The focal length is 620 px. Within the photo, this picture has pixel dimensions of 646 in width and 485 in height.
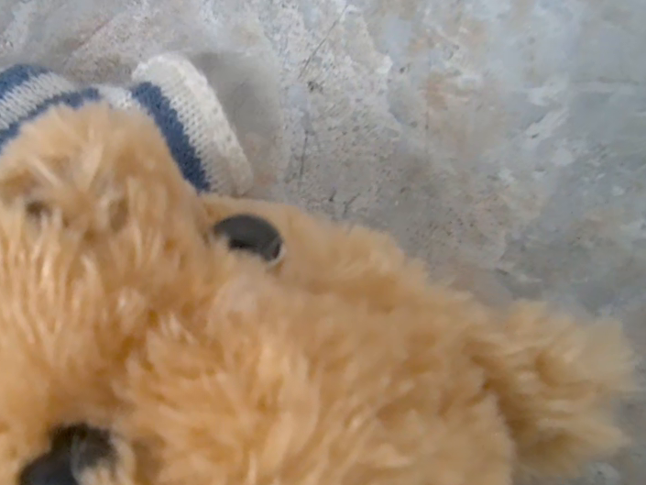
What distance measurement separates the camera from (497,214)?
171mm

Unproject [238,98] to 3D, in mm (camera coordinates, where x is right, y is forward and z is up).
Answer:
(-28, 199, 40)

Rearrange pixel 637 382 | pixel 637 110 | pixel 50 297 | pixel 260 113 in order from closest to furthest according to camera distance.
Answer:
pixel 50 297 → pixel 637 382 → pixel 637 110 → pixel 260 113

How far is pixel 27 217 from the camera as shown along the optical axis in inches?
2.86

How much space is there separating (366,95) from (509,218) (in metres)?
0.051

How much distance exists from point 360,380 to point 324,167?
0.113m

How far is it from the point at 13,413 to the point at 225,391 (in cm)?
2.6

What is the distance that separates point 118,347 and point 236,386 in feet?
0.049

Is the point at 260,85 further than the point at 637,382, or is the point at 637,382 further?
the point at 260,85

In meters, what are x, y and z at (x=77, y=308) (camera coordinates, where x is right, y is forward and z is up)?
(-0.030, 0.070, -0.007)

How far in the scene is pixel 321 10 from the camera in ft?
0.666

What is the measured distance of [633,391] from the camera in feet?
0.499

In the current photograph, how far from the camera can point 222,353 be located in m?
0.071

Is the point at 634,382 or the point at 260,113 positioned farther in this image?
the point at 260,113

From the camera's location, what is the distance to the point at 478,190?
0.174m

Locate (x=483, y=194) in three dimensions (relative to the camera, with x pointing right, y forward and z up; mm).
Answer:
(38, 173, 9)

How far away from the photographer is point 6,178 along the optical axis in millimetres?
78

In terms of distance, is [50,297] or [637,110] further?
[637,110]

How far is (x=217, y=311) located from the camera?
74mm

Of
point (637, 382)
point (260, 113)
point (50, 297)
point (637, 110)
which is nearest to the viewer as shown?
point (50, 297)

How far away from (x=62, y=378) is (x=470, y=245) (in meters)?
0.121

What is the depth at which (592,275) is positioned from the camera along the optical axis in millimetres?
162
